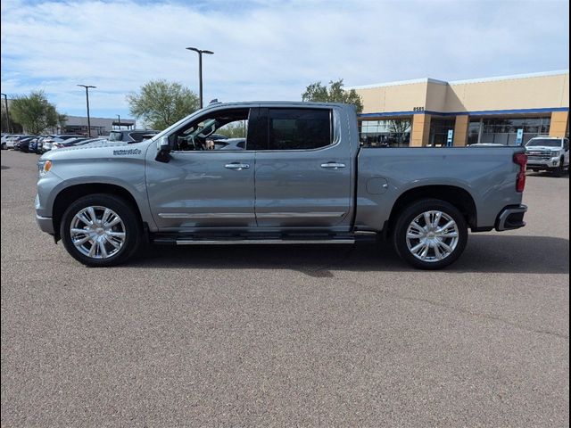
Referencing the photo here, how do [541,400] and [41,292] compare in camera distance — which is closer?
[541,400]

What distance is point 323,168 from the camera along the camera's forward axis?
5066 mm

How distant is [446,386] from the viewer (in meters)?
2.82

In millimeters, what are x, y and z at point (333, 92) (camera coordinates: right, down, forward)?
(4412, -11257, 39938)

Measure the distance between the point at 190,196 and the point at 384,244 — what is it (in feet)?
10.2

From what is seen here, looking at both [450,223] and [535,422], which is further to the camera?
[450,223]

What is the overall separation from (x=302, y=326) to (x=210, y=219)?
6.79 ft

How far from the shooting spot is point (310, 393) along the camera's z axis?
8.93 ft

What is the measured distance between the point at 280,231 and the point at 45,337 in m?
2.73

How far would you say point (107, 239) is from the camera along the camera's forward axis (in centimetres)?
510

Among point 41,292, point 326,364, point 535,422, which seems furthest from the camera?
point 41,292

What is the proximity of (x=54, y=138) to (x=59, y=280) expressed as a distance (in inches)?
1295

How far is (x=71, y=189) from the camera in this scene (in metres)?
5.16

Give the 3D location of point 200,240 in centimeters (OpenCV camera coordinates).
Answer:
(-100, 31, 509)

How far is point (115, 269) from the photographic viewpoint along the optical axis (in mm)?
5051

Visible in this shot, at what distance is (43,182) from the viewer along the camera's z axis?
5047 mm

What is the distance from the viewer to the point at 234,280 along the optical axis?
4727 millimetres

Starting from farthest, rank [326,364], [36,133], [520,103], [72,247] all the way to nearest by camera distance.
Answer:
1. [36,133]
2. [520,103]
3. [72,247]
4. [326,364]

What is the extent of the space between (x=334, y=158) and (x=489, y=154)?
1.83m

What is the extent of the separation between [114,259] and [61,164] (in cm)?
128

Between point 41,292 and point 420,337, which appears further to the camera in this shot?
point 41,292

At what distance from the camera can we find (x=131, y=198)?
17.1ft

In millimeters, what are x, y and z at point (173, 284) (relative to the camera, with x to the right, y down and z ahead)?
(-1186, 752, 4578)
